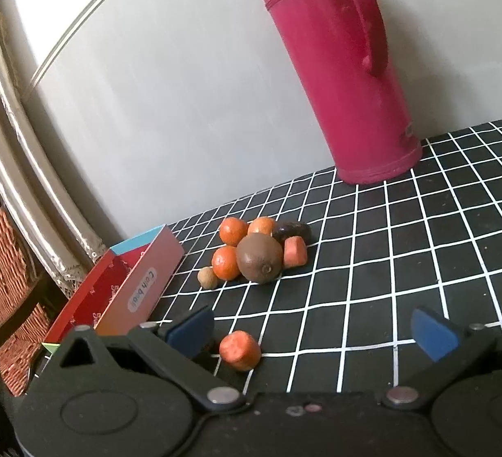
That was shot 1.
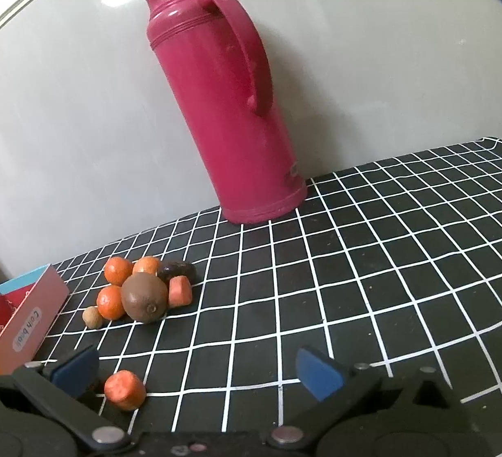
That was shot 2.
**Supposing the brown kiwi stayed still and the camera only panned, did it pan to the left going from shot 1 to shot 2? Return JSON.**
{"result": "no"}

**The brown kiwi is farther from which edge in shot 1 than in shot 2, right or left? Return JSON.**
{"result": "left"}

